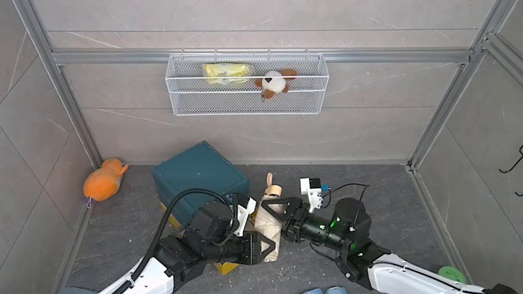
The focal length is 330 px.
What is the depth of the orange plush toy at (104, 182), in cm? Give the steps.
True size ~ 11.1 cm
Edges: (92, 171), (115, 194)
Apparent size = sqrt((115 - 92)**2 + (194 - 171)**2) = 33 px
Depth = focal length * true size / apparent size = 330 * 11.1 / 33 = 111.0 cm
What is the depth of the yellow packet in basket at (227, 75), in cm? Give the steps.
True size ~ 12.7 cm
Edges: (203, 75), (251, 75)
Apparent size = 251 - 203 = 48 px
Depth = focal length * true size / apparent size = 330 * 12.7 / 48 = 87.3 cm
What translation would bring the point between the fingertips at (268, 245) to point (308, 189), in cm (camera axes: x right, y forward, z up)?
9.0, 0.2, 12.8
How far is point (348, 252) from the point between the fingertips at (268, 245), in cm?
17.8
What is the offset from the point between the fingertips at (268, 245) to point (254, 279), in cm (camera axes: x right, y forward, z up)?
-2.3, 19.2, -12.7
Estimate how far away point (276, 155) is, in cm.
124.5
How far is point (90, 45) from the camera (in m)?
0.925
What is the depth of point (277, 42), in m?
0.923
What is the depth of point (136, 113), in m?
1.099
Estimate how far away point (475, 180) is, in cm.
96.3
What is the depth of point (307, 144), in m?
1.214
